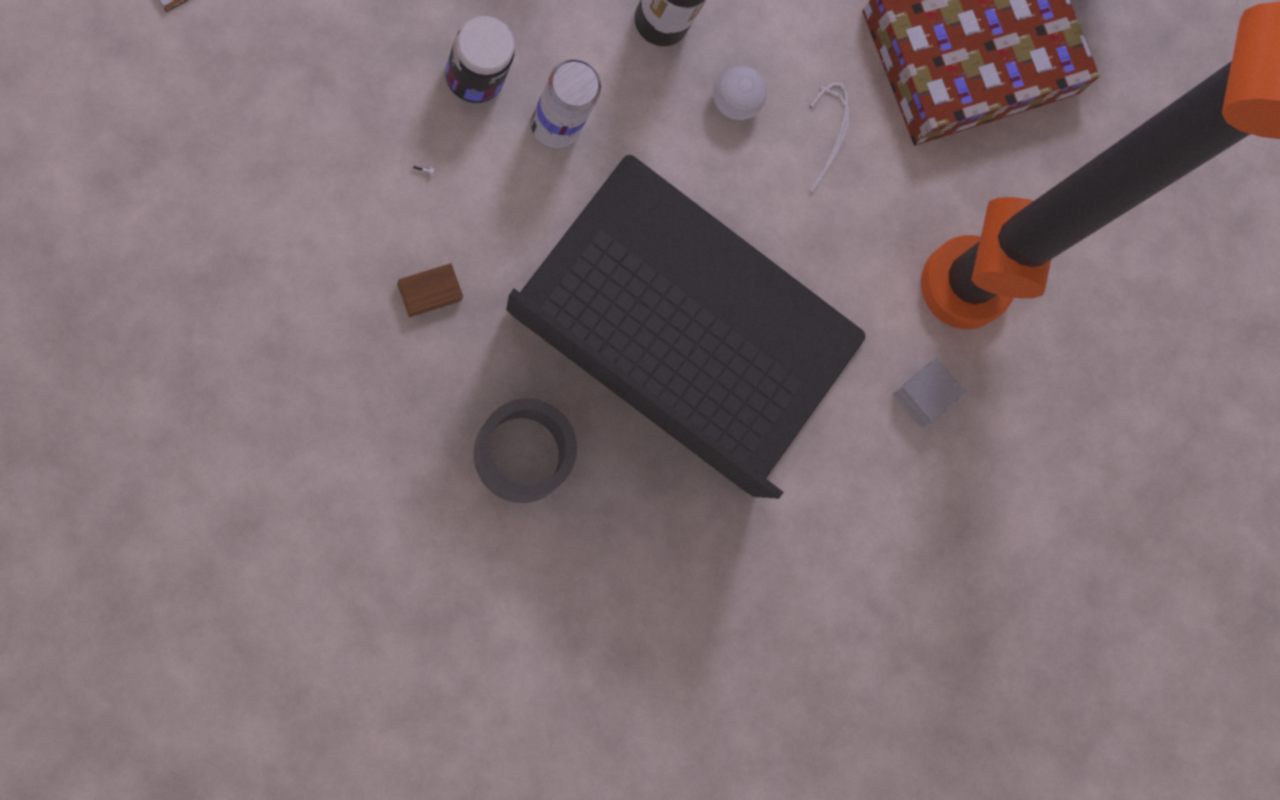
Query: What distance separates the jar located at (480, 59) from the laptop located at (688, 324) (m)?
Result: 0.34
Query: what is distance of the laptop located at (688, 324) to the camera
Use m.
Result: 2.27
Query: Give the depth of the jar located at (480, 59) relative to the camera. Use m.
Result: 2.19
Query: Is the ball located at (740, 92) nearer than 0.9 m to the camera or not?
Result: nope
